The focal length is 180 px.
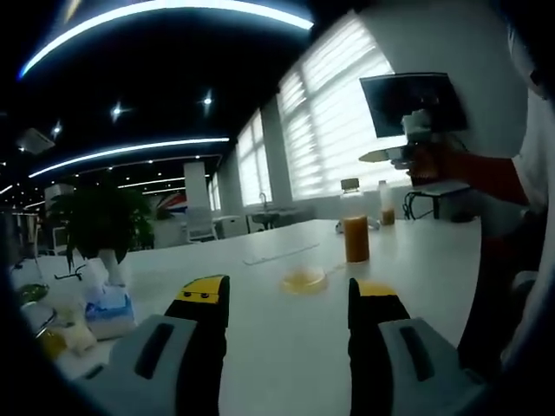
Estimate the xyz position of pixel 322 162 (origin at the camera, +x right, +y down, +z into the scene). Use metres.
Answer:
(0.412, -0.393, 1.897)

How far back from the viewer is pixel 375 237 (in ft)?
2.091

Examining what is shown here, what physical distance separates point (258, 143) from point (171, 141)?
195.8 centimetres

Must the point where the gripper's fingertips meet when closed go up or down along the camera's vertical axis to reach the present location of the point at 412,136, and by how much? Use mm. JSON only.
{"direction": "up", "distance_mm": 186}

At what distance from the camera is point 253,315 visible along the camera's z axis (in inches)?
10.59

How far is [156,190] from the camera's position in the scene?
15.542ft

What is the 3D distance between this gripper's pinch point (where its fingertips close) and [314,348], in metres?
0.152

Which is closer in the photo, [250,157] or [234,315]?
[234,315]

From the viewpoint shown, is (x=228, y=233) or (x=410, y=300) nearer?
(x=410, y=300)

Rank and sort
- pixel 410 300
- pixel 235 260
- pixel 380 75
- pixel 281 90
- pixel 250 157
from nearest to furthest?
1. pixel 410 300
2. pixel 235 260
3. pixel 380 75
4. pixel 281 90
5. pixel 250 157

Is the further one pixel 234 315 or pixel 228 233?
pixel 228 233

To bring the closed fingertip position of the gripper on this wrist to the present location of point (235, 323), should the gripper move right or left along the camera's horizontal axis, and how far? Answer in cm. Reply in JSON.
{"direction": "left", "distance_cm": 7.7}

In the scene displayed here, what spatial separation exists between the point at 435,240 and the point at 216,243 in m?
1.027

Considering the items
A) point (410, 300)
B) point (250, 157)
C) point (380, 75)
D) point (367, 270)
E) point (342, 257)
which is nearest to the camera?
point (410, 300)

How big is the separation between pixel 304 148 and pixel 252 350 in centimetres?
211.3

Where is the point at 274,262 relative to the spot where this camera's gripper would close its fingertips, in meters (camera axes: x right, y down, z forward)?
(-0.026, 0.150, 0.439)

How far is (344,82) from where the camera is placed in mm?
1450

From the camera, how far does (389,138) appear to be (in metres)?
1.181

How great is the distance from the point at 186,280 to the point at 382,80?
128.7 cm

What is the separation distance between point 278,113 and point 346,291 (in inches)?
104.96

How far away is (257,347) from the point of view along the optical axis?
0.186 metres

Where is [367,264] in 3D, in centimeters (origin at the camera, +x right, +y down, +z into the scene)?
(21.0, 16.4, 40.4)

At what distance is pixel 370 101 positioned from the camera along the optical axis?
0.798 metres

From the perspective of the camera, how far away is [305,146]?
2.096 meters

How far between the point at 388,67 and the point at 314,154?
1.243 metres

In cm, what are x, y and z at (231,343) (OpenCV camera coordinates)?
(-7.3, 20.5, 19.3)

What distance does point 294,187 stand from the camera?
236.3 cm
